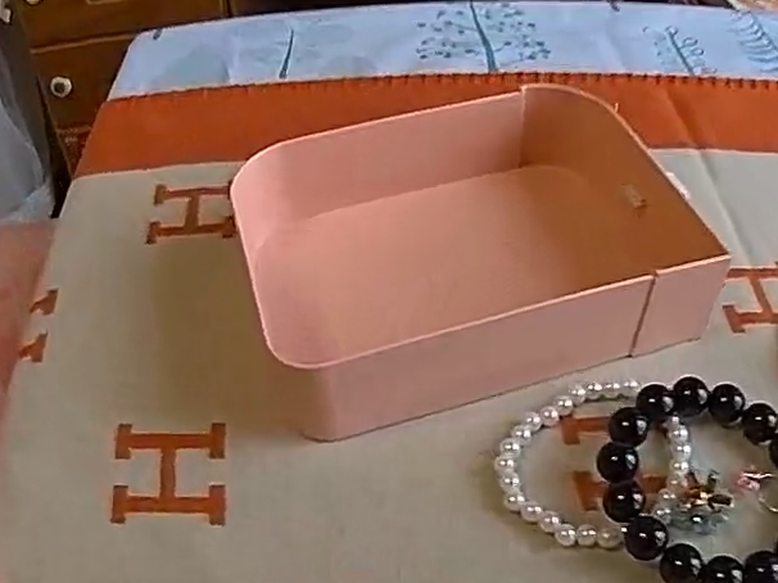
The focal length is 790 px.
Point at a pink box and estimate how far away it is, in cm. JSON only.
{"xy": [438, 260], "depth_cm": 35.1}
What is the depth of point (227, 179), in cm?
38.5
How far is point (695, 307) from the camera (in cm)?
31.1
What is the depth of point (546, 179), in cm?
38.6
